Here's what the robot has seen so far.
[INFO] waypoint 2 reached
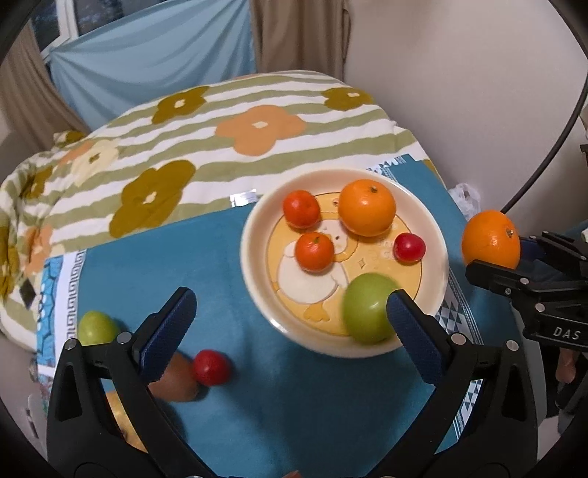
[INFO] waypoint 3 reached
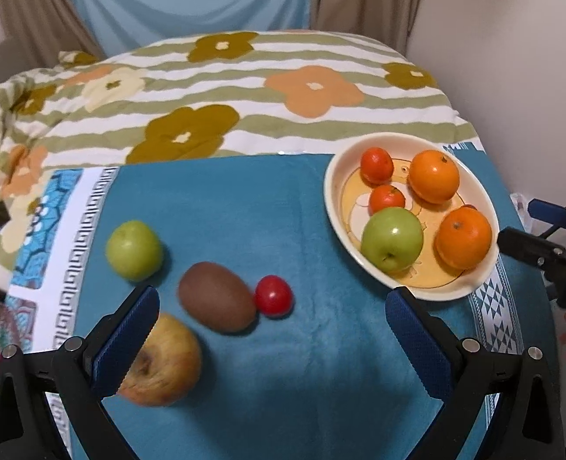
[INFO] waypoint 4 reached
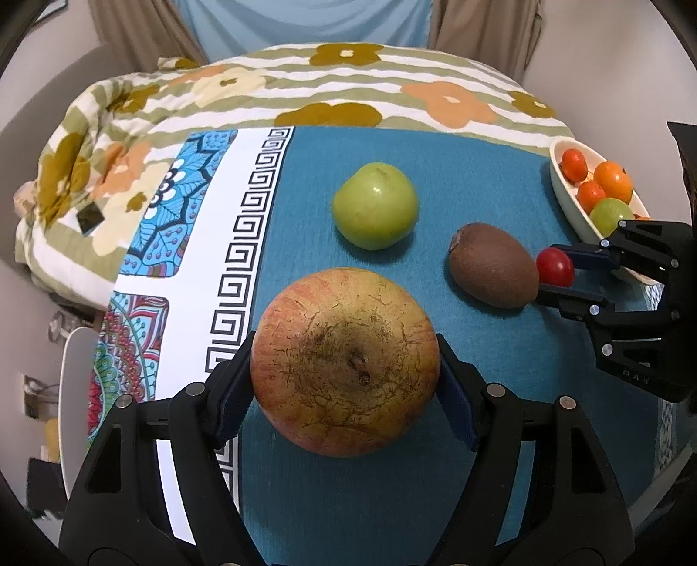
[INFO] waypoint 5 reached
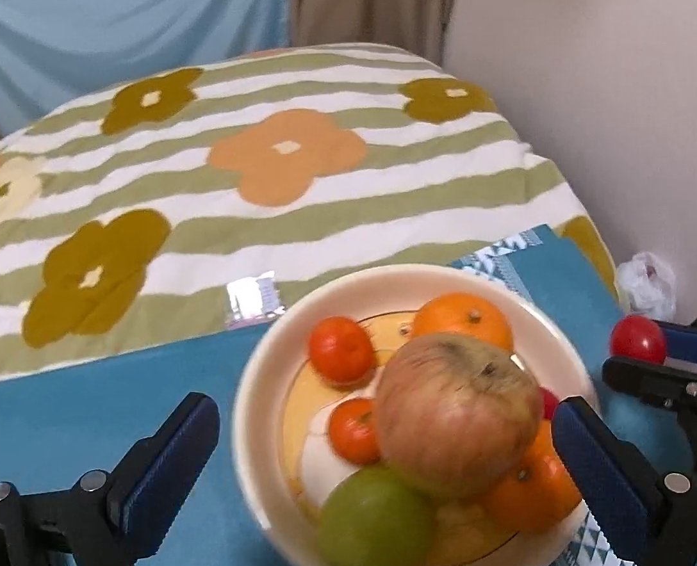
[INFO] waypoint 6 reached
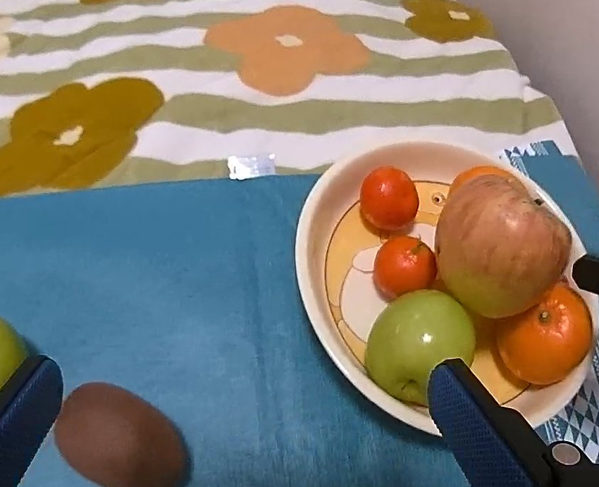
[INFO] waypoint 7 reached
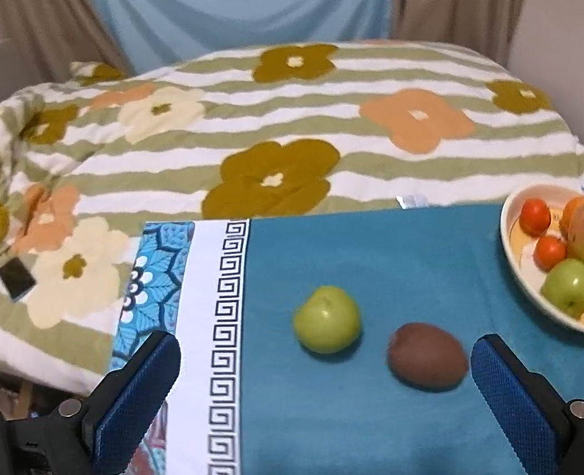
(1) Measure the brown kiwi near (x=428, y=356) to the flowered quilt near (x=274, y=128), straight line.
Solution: Approx. 0.681 m.
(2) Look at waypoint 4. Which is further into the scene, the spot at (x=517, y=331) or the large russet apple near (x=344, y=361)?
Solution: The spot at (x=517, y=331).
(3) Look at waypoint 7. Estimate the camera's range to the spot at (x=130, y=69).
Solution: Approx. 1.337 m.
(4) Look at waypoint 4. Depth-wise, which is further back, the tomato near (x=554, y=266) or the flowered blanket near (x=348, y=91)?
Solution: The flowered blanket.
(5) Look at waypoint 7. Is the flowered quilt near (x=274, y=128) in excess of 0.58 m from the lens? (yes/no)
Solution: Yes.
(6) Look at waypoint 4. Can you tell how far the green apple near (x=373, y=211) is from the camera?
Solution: Approx. 0.142 m.
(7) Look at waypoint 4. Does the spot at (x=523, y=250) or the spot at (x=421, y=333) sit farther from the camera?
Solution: The spot at (x=523, y=250).
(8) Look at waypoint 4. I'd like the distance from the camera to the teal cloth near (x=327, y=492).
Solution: Approx. 0.105 m.
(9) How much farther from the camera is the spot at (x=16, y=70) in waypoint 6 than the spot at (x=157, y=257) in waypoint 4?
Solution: 0.463 m.
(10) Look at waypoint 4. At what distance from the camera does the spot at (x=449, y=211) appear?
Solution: Approx. 0.193 m.
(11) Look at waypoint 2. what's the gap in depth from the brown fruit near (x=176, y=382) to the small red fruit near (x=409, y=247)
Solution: Approx. 0.071 m.
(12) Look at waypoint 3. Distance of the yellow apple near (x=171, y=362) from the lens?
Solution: Approx. 0.142 m.
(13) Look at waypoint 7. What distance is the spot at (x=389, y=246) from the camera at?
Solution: Approx. 0.336 m.
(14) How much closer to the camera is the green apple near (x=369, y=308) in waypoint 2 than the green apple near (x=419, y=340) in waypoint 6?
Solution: 0.042 m.
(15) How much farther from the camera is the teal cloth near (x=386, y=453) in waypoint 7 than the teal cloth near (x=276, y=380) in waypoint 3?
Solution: 0.028 m.
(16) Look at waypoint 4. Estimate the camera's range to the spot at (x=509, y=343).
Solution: Approx. 0.143 m.
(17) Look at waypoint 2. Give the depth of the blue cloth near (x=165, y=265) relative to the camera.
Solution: Approx. 0.221 m.
